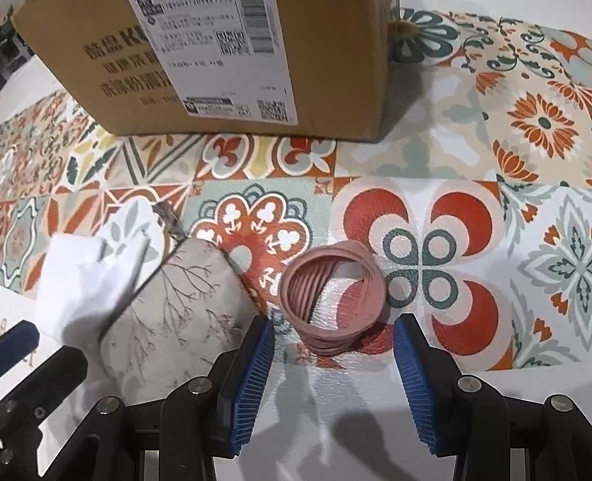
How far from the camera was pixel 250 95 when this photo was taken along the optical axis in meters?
0.159

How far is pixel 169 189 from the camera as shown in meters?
0.201

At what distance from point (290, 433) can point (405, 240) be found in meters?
0.107

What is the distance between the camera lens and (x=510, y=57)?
17.9 centimetres

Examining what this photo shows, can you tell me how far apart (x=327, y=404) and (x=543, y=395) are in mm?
103

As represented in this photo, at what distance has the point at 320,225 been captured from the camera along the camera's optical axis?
0.539 feet

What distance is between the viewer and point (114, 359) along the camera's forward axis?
152mm

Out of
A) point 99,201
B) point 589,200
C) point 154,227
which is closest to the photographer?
point 589,200

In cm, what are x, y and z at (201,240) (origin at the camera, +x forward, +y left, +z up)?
(16.9, 5.0, 0.0)

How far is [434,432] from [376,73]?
13.7 centimetres

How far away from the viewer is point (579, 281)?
11.7 cm

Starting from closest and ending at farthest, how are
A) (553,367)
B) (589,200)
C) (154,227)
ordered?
(553,367) → (589,200) → (154,227)

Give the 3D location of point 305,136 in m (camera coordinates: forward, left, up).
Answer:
(0.189, -0.005, 0.062)

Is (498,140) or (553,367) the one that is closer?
(553,367)

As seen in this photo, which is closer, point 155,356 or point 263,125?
point 155,356

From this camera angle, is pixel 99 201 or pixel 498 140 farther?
pixel 99 201

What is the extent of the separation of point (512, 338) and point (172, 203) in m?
0.204

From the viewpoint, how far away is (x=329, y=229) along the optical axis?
6.39 inches

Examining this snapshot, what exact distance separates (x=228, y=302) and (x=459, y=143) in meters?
0.149

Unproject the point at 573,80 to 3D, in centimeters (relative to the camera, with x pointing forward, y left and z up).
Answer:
(15.9, -21.0, 12.5)

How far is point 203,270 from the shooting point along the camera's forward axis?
0.522ft

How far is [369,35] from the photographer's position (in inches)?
4.24

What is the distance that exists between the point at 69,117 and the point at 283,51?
32.6cm
